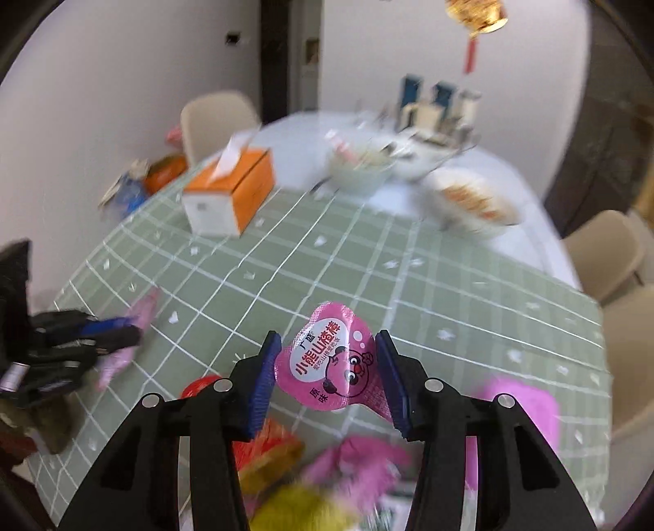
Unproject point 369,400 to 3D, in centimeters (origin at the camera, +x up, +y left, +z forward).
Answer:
(-5.9, -1.9, 10.7)

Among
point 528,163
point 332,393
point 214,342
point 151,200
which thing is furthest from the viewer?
point 528,163

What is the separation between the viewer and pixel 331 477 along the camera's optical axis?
132 mm

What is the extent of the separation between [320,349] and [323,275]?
0.637 feet

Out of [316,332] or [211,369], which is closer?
[316,332]

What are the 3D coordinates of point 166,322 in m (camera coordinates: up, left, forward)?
(-0.056, 0.187, 0.247)

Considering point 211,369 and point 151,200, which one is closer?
point 211,369

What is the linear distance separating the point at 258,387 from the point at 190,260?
28.9 centimetres

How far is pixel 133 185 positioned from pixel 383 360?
79.06 inches

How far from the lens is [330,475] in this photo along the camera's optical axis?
0.134m

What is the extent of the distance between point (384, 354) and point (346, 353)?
19 millimetres

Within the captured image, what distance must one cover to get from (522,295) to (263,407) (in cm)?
38.3

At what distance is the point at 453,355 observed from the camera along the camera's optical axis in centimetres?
23.8

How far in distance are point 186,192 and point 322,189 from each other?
237mm

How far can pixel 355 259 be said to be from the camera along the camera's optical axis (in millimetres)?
323

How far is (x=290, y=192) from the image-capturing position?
0.427 meters

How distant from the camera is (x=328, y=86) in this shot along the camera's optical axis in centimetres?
142.9

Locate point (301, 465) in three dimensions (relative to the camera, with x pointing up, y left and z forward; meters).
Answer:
(-0.158, 0.022, 0.165)

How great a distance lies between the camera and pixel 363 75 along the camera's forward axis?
4.255 feet

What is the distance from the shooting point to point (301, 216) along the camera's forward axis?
0.380m

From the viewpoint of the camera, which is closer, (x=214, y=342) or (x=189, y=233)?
(x=214, y=342)

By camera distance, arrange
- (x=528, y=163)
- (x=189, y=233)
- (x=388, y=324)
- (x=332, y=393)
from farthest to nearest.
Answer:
(x=528, y=163) > (x=189, y=233) > (x=388, y=324) > (x=332, y=393)

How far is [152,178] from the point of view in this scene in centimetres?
142.6
